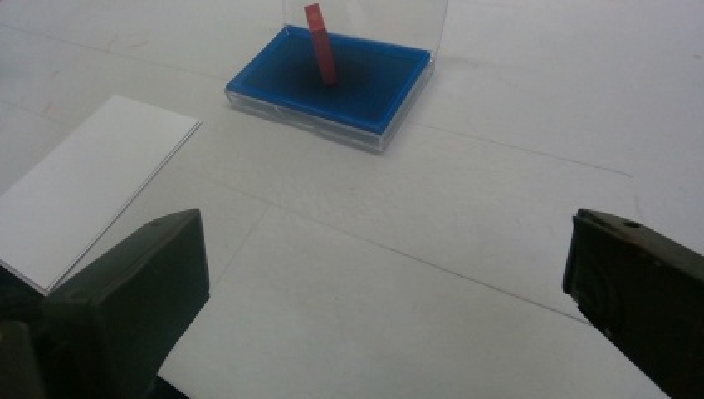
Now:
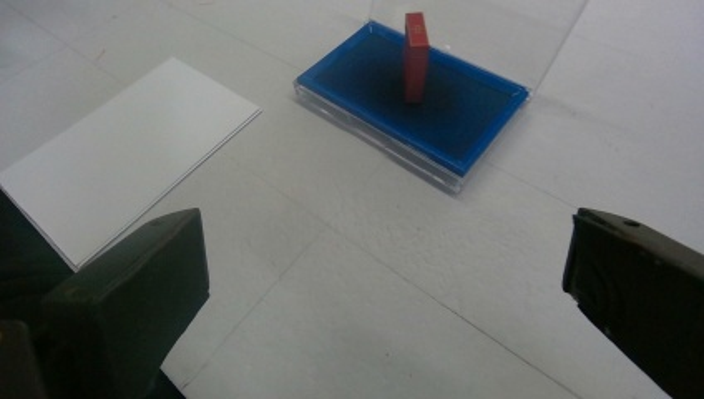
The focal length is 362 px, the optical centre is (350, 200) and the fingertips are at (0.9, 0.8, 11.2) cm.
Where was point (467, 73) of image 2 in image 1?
[375, 50]
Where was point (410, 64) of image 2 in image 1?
[317, 49]
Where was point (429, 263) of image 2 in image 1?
[365, 214]
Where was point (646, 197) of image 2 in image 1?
[546, 119]
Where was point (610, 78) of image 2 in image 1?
[501, 29]
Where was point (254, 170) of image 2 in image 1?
[200, 173]
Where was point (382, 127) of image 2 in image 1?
[307, 109]
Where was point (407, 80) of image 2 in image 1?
[320, 65]
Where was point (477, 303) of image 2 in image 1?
[411, 237]
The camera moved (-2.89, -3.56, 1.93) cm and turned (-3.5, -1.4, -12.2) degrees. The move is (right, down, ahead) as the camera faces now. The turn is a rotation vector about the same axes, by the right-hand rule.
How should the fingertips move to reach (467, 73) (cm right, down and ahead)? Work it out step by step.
In image 1: (375, 50)
Lens distortion: small
With the camera's turn undone = (375, 50) rotated by (3.5, 1.4, 12.2) degrees = (419, 33)
Parallax in x = 419 − 467 = -48 px
Pixels from centre = 419 − 350 = 69 px
Depth = (focal length × move right − pixels from centre × move ahead) / parallax = (362 × (-2.89) − 69 × 1.93) / (-48) = (-1046.18 − 133.17) / (-48) = -1179.35 / (-48) = 24.6 cm
Right of the camera = (x − centre x) × depth / focal length = (467 − 350) × 24.6 / 362 = 8.0 cm
Down from the camera = (y − centre y) × depth / focal length = (73 − 200) × 24.6 / 362 = -8.6 cm
Offset = (right, down, depth) − fingertips = (8.0, -8.6, 24.6) − (0.9, 0.8, 11.2) = (7.1, -9.4, 13.4) cm
Would the fingertips close on that exact spot? no
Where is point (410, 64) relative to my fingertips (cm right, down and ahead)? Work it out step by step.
In image 1: (317, 49)
Lens distortion: small
With the camera's turn undone = (317, 49) rotated by (3.5, 1.4, 12.2) degrees = (361, 20)
Parallax in x = 361 − 410 = -49 px
Pixels from centre = 361 − 350 = 11 px
Depth = (focal length × move right − pixels from centre × move ahead) / parallax = (362 × (-2.89) − 11 × 1.93) / (-49) = (-1046.18 − 21.23) / (-49) = -1067.41 / (-49) = 21.8 cm
Right of the camera = (x − centre x) × depth / focal length = (410 − 350) × 21.8 / 362 = 3.6 cm
Down from the camera = (y − centre y) × depth / focal length = (64 − 200) × 21.8 / 362 = -8.2 cm
Offset = (right, down, depth) − fingertips = (3.6, -8.2, 21.8) − (0.9, 0.8, 11.2) = (2.7, -9.0, 10.6) cm
Would the fingertips close on that exact spot? no
